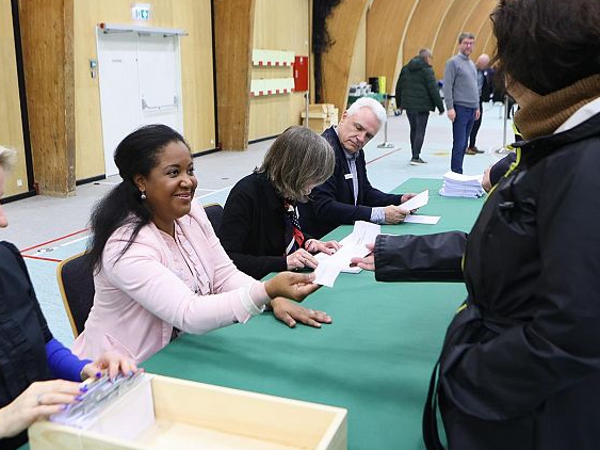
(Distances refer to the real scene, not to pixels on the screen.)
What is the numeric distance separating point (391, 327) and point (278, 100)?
10787 millimetres

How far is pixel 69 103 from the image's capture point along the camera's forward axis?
256 inches

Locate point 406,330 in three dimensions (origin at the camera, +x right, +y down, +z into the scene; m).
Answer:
(0.30, 0.30, 1.82)

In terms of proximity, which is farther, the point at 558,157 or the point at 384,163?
the point at 384,163

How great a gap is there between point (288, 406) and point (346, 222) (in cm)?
206

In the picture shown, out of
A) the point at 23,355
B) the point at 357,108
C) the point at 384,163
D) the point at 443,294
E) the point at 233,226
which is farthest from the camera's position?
the point at 384,163

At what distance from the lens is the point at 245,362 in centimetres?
159

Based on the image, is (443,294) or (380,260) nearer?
(380,260)

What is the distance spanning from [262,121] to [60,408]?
35.5 feet

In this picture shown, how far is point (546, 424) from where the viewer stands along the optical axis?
1.10 meters

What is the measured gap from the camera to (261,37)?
11.2m

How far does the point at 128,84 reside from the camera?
8.05 m

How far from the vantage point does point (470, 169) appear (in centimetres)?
823

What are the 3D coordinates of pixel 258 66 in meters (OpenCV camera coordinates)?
(-0.74, -2.80, 11.03)

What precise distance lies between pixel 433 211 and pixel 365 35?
1375cm

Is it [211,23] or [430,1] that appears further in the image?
[430,1]

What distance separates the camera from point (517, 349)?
102cm

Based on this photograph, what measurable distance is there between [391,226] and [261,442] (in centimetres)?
199

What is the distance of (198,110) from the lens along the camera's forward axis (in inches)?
383

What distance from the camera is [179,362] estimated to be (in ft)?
5.20

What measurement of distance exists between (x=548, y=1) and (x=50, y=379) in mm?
1346

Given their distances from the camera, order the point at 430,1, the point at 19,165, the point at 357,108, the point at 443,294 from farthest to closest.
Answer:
the point at 430,1 → the point at 19,165 → the point at 357,108 → the point at 443,294

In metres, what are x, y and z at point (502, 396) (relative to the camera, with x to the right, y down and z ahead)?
(0.33, 0.28, 1.06)
